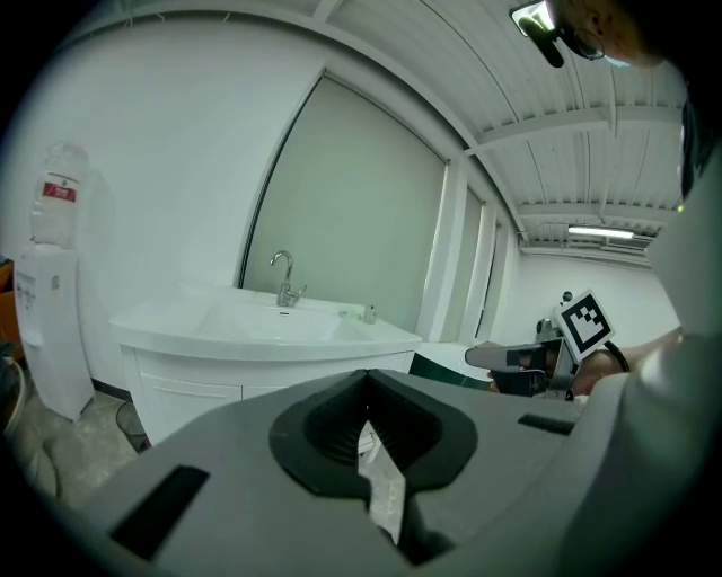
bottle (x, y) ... column 369, row 313
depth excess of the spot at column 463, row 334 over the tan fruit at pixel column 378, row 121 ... no tan fruit in view
